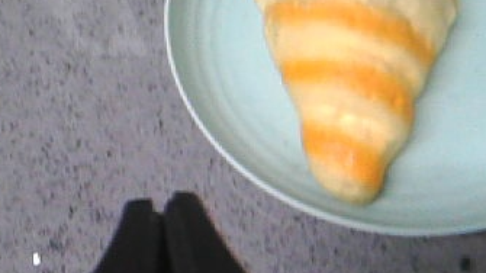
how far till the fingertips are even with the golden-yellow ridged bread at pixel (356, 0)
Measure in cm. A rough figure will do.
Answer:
Approximately 17 cm.
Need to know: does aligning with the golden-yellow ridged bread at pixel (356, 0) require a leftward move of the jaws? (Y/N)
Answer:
N
